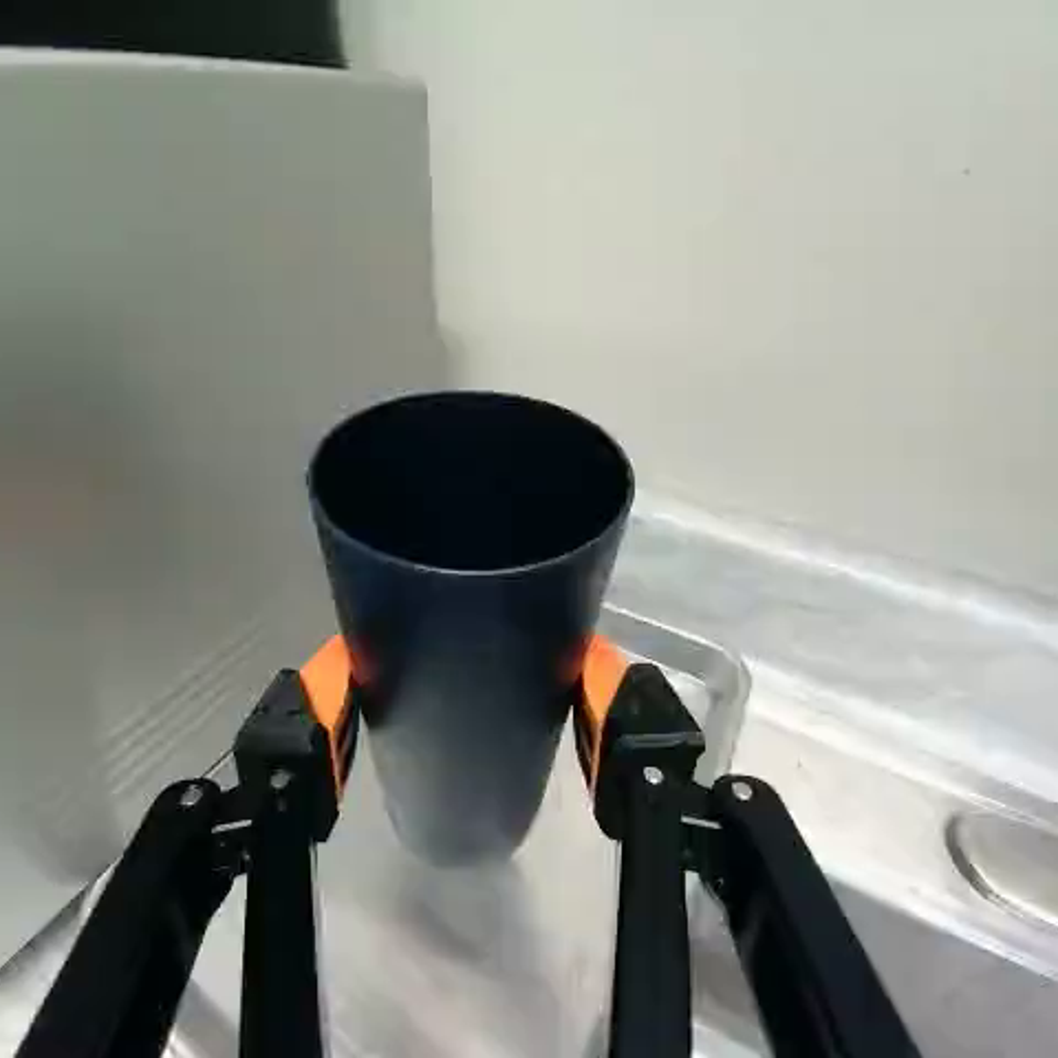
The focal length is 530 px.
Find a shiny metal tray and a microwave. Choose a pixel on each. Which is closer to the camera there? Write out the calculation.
Shiny metal tray: at (717, 673), depth ≈ 34.5 cm
Microwave: at (69, 441), depth ≈ 17.7 cm
Compare the depths: 17.7 < 34.5
Closer: microwave
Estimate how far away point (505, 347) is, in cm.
37.9
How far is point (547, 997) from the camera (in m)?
0.231
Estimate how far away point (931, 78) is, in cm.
21.2
